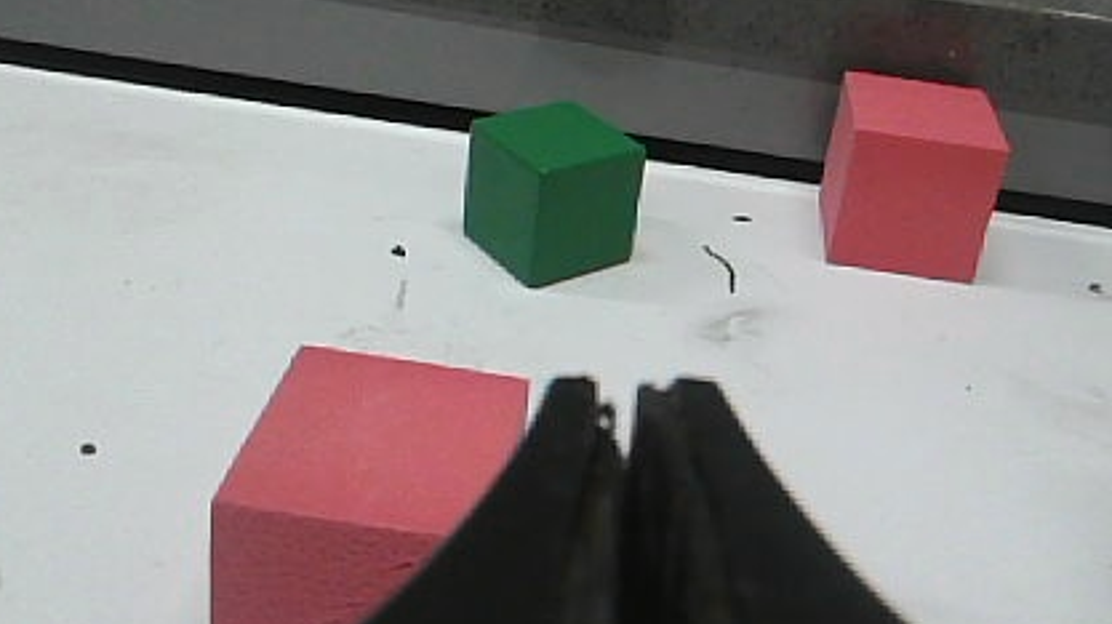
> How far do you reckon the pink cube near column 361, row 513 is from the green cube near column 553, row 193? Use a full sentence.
A straight line from the pink cube near column 361, row 513 to the green cube near column 553, row 193 would be 20.0 centimetres long.
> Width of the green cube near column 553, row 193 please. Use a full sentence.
The width across the green cube near column 553, row 193 works out to 6.5 centimetres.
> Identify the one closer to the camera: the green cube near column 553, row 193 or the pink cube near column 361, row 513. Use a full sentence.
Comparing how far the green cube near column 553, row 193 and the pink cube near column 361, row 513 are from the camera, the nearer is the pink cube.
